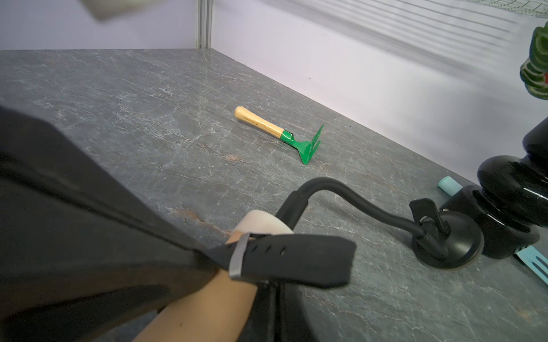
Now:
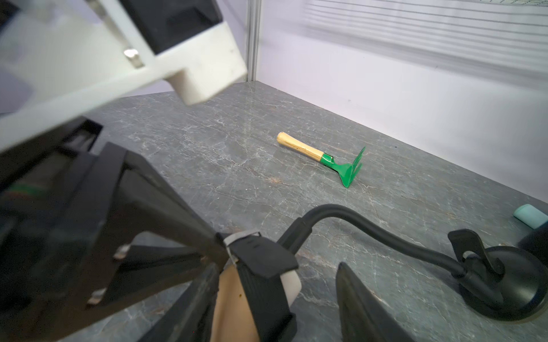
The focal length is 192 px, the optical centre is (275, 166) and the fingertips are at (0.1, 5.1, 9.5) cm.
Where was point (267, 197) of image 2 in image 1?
[224, 175]
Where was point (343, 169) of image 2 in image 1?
[302, 147]
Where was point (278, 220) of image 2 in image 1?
[236, 199]
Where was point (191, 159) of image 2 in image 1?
[129, 133]
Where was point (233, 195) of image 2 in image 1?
[184, 174]
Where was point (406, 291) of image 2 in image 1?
[356, 257]
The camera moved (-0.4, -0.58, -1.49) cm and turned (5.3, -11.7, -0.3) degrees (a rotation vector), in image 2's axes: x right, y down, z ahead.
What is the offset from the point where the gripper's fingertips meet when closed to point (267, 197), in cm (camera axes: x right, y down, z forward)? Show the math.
In image 1: (224, 175)
Lens distortion: small
Corrected for the turn = (224, 175) rotated by (-5.3, 11.7, 0.3) degrees = (264, 192)
Parallax in y = 192 - 197 = -5 px, too small to triangulate
Depth ≈ 26.6 cm
Right of the camera ≈ -1.1 cm
Down from the camera ≈ 3.9 cm
Offset = (right, down, depth) - fingertips = (-1.1, 3.9, 26.6) - (0.1, 5.1, 9.5) = (-1.2, -1.2, 17.1) cm
Would the fingertips close on that exact spot? no
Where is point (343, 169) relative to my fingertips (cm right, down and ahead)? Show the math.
In image 1: (302, 147)
Lens distortion: small
Corrected for the turn = (302, 147) rotated by (-5.3, 11.7, 0.3) degrees = (344, 165)
Parallax in y = 165 - 169 = -4 px, too small to triangulate
Depth ≈ 33.3 cm
Right of the camera = (x - centre x) · depth / focal length = (343 - 275) · 33.3 / 192 = 11.8 cm
Down from the camera = (y - centre y) · depth / focal length = (169 - 166) · 33.3 / 192 = 0.5 cm
Offset = (right, down, depth) - fingertips = (11.8, 0.5, 33.3) - (0.1, 5.1, 9.5) = (11.7, -4.6, 23.8) cm
Would the fingertips close on that exact spot? no
